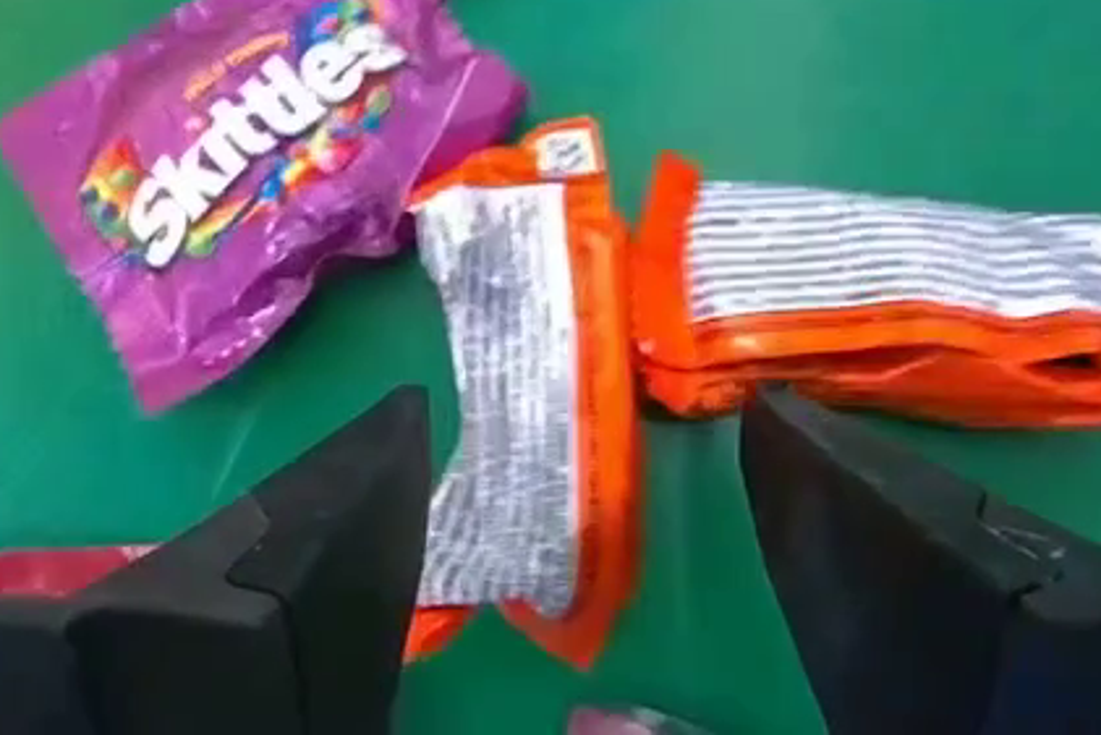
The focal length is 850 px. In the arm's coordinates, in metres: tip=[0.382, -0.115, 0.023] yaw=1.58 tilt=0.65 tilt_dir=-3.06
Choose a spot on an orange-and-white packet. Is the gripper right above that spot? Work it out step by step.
Orange-and-white packet: pixel (519, 422)
Spot straight below the gripper: (588, 429)
Offset right in the picture ≈ -0.009 m
Offset up in the picture ≈ 0.001 m
Picture right, in the arm's axes = (cos(yaw), sin(yaw)) = (cos(1.58), sin(1.58)) = (-0.009, 1.000)
Picture up, in the arm's axes = (-sin(yaw), cos(yaw)) = (-1.000, -0.009)
Move = offset right × picture right + offset up × picture up = -0.009 × (-0.009, 1.000) + 0.001 × (-1.000, -0.009) = (-0.001, -0.009) m
Goal = tip + move = (0.382, -0.115) + (-0.001, -0.009) = (0.381, -0.124) m
Length of the move = √((-0.001)² + (-0.009)²) = 0.009 m
Lined up (within 0.02 m)? 0.009 < 0.02, so yes
